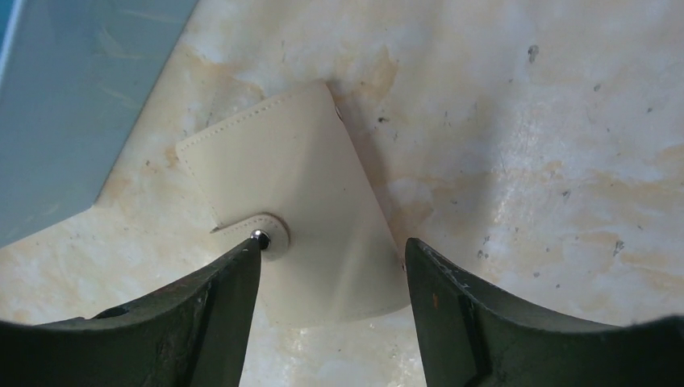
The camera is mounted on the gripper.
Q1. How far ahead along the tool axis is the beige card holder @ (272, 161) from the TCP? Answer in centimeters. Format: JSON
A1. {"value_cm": 3.1}

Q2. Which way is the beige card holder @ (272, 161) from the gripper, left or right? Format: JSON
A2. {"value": "left"}

